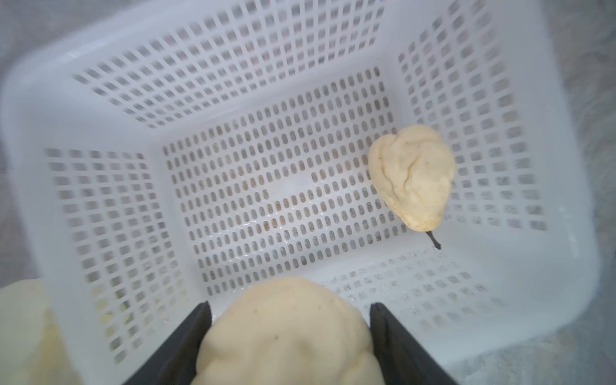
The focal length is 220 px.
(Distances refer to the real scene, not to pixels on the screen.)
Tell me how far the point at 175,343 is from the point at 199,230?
0.19m

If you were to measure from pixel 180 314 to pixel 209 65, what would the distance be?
229 mm

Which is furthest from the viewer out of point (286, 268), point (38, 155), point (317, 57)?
point (286, 268)

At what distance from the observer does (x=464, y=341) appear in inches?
5.42

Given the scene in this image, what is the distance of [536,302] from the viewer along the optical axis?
139 millimetres

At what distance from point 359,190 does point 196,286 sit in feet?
0.69

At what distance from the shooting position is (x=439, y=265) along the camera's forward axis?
7.11 inches

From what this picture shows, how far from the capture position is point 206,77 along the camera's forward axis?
0.650ft

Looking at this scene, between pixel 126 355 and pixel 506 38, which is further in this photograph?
pixel 126 355

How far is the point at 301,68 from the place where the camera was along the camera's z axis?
221 millimetres

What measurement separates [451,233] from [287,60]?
0.21m

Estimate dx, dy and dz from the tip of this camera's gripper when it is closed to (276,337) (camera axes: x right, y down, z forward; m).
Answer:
(-0.006, -0.008, -0.028)

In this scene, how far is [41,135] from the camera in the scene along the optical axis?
0.525 feet

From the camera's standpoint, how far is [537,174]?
0.14 meters

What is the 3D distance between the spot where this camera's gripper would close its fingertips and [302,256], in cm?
14.8

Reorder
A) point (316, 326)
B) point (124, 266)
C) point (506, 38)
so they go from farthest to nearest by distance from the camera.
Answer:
point (124, 266) → point (506, 38) → point (316, 326)

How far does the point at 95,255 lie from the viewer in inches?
6.78

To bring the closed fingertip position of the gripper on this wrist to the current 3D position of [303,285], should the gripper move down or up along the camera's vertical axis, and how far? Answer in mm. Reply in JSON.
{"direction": "up", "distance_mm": 18}

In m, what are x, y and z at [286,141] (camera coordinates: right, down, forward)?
(-0.010, -0.054, 0.239)

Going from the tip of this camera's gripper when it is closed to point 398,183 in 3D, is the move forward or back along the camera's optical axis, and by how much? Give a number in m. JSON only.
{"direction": "forward", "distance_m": 0.088}

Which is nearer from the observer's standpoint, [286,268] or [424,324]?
[424,324]

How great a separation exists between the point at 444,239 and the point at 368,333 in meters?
0.16

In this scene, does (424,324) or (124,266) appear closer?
(424,324)

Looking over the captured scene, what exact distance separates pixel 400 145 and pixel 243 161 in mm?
158

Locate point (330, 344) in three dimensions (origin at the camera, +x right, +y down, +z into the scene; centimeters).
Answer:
(1.1, 4.4, 6.6)

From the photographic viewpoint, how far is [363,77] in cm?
23.1

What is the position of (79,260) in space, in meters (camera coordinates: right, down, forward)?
(-0.162, 0.048, 0.162)
